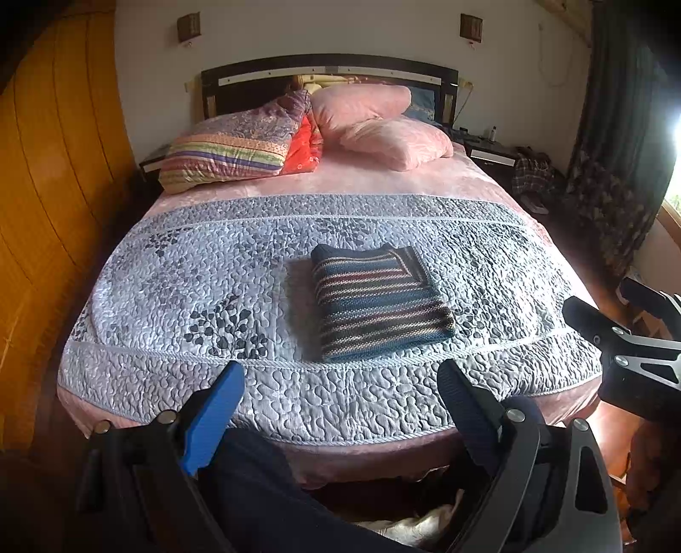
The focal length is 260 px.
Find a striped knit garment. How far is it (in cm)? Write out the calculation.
Location: (379, 302)
Edge pixels: (318, 304), (436, 290)
Size in the image = √((436 - 318)² + (304 - 290)²) = 119 px
Real size ≈ 24.0 cm
Distance from the camera = focal length × real size / size in the image = 260 × 24.0 / 119 = 52.4 cm
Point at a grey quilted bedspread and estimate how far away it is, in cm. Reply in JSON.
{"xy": [204, 285], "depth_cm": 58.1}
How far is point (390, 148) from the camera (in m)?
0.981
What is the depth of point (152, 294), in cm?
55.3
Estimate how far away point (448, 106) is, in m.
1.547
